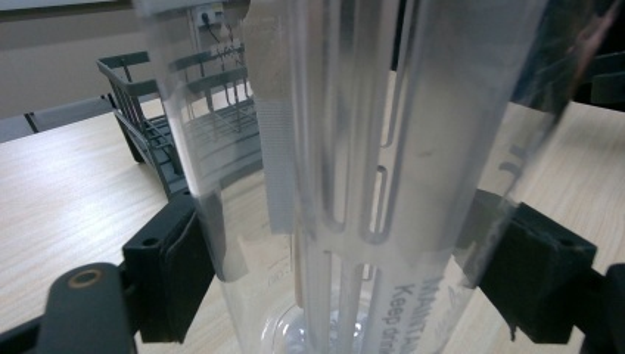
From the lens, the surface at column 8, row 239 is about 24.2 cm away.
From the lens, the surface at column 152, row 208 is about 26.9 cm away.
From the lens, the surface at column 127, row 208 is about 26.9 cm away.
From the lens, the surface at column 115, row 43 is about 138.4 cm away.
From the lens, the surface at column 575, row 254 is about 6.2 cm away.
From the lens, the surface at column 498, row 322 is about 18.2 cm away.
